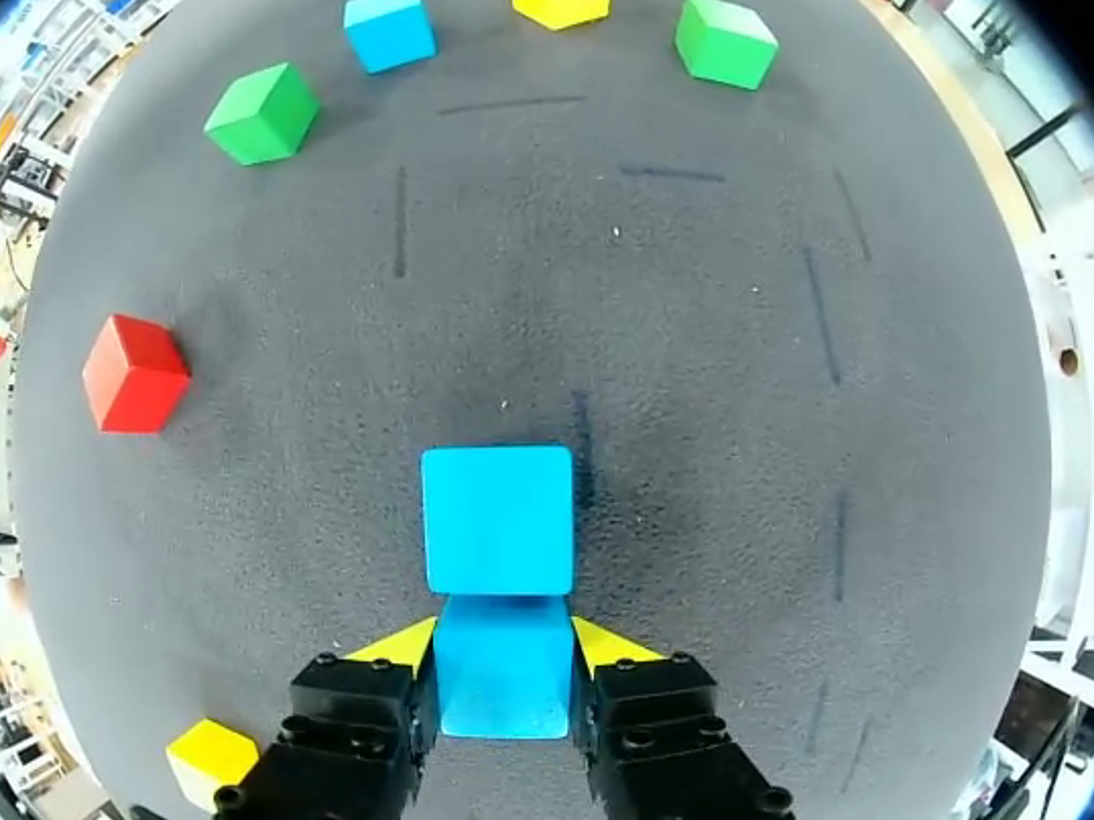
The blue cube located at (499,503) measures 3 cm across.
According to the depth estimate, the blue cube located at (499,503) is 8 cm from the camera.
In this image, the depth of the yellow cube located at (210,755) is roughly 10 cm.
